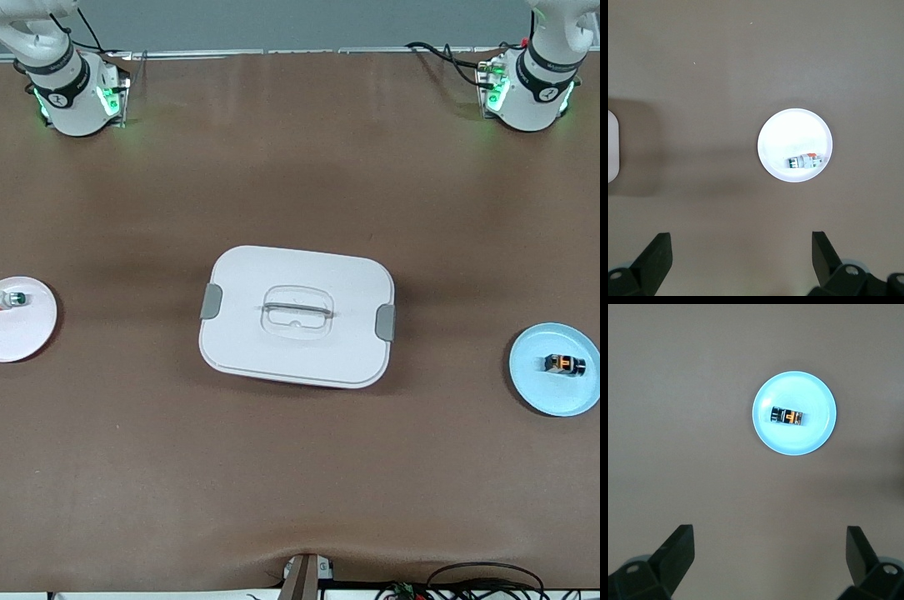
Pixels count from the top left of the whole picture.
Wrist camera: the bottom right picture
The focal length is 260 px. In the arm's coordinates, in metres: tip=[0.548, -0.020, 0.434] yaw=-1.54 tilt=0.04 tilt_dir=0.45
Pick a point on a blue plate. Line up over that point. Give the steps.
Blue plate: at (817, 429)
Spot straight below the gripper: (784, 458)
Error right in the image ≈ 0.076 m
Error up in the image ≈ 0.065 m
Image right, in the arm's axes = (cos(yaw), sin(yaw)) = (cos(-1.54), sin(-1.54)) = (0.031, -1.000)
Image up, in the arm's axes = (-sin(yaw), cos(yaw)) = (1.000, 0.031)
Move = error right × image right + error up × image up = 0.076 × (0.031, -1.000) + 0.065 × (1.000, 0.031) = (0.067, -0.074) m
New position = tip + move = (0.548, -0.020) + (0.067, -0.074) = (0.615, -0.094) m
Distance to move = √(0.067² + (-0.074)²) = 0.100 m
Already lined up (within 0.02 m)? 0.100 ≥ 0.02, so no
